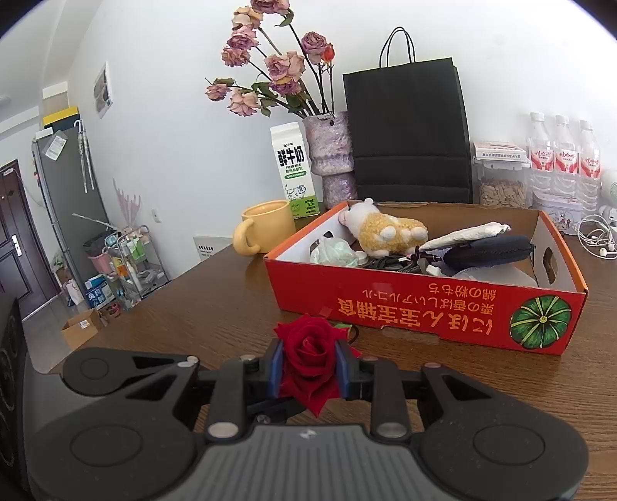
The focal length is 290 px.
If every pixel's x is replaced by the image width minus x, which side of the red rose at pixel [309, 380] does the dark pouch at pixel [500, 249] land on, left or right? Left
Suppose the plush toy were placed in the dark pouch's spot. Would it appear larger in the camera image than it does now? Yes
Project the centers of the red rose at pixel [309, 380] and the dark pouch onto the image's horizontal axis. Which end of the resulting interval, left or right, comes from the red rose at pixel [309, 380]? Left
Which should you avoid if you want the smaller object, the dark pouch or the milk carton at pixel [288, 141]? The milk carton
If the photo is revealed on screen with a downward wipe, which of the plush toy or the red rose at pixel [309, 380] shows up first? The plush toy
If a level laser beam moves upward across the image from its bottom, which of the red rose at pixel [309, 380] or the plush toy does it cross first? The red rose
